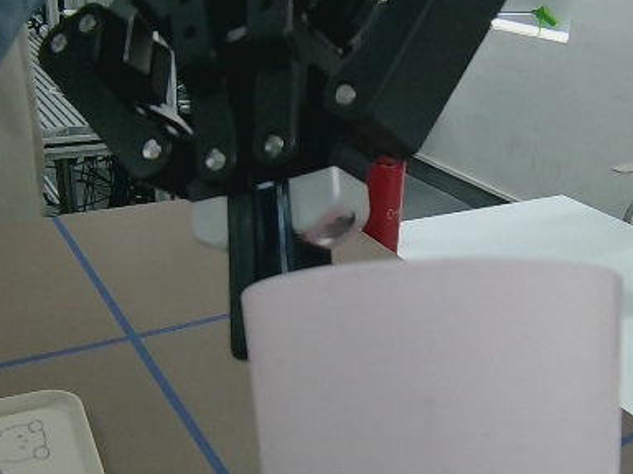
Q1. Not the pixel distance, the real one: how far is the spot at pixel (221, 176) from the spot at pixel (328, 357)?
A1. 8.0 centimeters.

Q2. Not the pixel distance, the real one: how far is the spot at pixel (66, 250) from the spot at pixel (529, 372)?
A2. 102.5 centimeters.

Q3. Not the pixel distance, the real one: how far is the spot at pixel (371, 385) from the spot at pixel (17, 473)?
A3. 60.8 centimeters.

